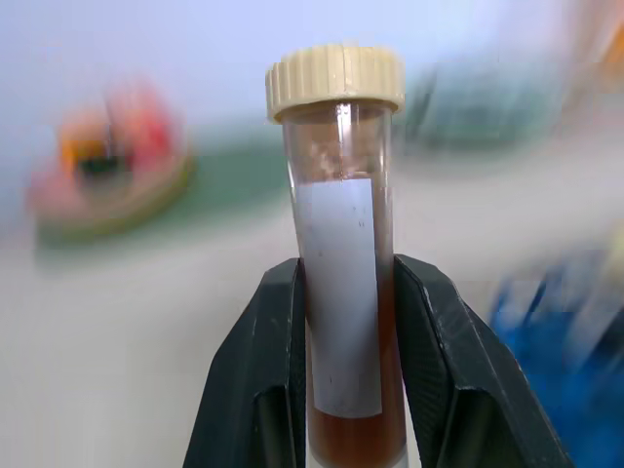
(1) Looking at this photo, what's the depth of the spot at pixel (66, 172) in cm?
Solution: It's 45.4 cm away.
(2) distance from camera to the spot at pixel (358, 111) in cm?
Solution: I'd estimate 8.1 cm.
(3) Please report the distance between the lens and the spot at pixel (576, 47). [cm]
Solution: It's roughly 50.5 cm from the lens.
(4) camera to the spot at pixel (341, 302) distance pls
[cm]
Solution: Around 8.5 cm.
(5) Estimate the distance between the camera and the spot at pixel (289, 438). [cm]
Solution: Around 6.3 cm.
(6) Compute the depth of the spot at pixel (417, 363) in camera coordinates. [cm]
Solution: 7.5 cm or so.
